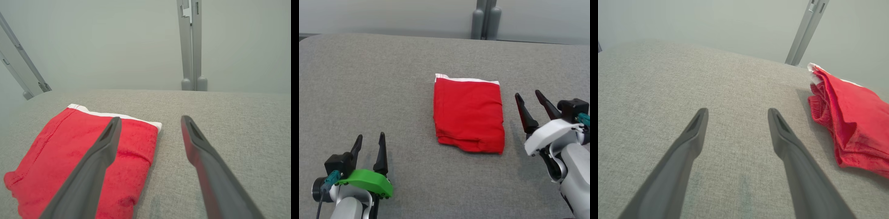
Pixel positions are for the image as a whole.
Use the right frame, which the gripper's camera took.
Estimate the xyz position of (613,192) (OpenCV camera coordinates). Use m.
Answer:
(-0.116, 0.075, 0.123)

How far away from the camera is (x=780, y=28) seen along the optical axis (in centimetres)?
61.8

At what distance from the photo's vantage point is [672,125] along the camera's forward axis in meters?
0.180

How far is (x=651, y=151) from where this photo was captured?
15.3 cm

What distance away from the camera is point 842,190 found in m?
0.167

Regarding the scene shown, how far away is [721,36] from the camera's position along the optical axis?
0.649 m

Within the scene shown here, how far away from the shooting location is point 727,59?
13.32 inches

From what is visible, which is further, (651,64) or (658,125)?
(651,64)

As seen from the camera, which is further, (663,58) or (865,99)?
(663,58)

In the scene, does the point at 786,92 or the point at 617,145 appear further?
the point at 786,92

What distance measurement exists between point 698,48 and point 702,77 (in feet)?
0.498

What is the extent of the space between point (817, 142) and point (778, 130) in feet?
0.483

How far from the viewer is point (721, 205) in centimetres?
13.6

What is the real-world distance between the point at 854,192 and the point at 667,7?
797mm

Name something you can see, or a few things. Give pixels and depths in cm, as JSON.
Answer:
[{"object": "garment", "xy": [867, 131], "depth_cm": 16.8}]

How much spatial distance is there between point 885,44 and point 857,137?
745 millimetres

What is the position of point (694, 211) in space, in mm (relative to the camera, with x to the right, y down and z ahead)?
(-42, 89, 129)

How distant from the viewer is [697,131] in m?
0.081
